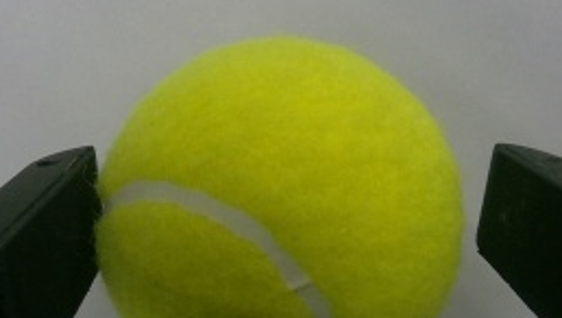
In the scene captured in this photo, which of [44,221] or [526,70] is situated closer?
[44,221]

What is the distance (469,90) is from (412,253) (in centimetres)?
7.8

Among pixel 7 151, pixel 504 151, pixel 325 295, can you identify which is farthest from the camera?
pixel 7 151

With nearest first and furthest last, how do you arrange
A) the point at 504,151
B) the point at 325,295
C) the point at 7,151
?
the point at 325,295 < the point at 504,151 < the point at 7,151

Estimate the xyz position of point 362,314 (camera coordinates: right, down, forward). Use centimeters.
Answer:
(1.2, 2.2, 6.7)

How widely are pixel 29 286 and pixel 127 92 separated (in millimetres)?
74

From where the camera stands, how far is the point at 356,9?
136 millimetres

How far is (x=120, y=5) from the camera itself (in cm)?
13.6

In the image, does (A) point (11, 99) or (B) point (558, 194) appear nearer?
(B) point (558, 194)

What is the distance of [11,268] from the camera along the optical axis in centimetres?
6.4

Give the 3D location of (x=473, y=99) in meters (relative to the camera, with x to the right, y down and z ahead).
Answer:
(0.052, -0.016, 0.132)

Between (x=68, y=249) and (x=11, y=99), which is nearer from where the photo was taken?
(x=68, y=249)

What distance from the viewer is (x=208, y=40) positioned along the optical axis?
0.134 metres

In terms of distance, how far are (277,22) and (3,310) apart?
0.101m

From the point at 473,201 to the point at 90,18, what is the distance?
118 millimetres

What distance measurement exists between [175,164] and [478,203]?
9.1cm

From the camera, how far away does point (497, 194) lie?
0.307ft

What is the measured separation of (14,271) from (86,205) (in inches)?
0.83

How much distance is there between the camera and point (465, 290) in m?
0.124

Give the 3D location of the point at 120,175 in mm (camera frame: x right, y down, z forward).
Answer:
(-23, 2, 67)

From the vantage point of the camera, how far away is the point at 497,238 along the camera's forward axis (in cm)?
9.4

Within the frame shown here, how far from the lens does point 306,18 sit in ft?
0.445

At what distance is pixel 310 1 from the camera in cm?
13.7
